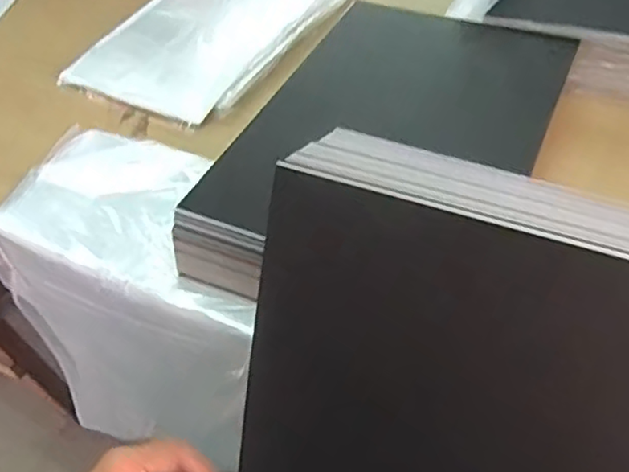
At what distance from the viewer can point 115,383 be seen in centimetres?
56.9

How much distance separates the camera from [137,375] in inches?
22.56

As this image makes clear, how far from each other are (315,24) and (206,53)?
15.2 centimetres

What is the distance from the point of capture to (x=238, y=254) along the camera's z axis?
50.6 centimetres

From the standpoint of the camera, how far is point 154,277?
0.528 metres

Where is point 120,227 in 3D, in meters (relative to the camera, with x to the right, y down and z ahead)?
(-0.187, -0.008, 0.576)

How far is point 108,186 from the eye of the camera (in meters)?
0.606

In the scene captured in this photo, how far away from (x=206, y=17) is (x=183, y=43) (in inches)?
2.87

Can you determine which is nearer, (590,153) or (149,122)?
(590,153)

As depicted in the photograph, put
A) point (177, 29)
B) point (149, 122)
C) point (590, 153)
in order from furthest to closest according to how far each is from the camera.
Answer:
point (177, 29) → point (149, 122) → point (590, 153)

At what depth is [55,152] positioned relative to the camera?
667mm

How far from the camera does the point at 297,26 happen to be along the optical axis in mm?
786

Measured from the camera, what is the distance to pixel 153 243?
0.555 m

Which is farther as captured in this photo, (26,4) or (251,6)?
(26,4)

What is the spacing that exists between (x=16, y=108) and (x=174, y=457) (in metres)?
0.683

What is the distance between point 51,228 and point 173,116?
187mm

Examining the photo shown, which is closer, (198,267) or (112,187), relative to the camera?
(198,267)

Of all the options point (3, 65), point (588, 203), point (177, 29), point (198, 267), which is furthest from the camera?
point (3, 65)

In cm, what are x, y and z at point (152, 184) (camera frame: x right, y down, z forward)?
(-16.2, -5.1, 59.8)

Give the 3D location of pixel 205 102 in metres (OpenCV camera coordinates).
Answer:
(-0.126, -0.153, 0.690)

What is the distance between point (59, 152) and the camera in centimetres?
66.4

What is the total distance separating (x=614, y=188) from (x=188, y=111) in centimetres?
44.1

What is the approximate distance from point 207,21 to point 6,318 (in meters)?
0.889
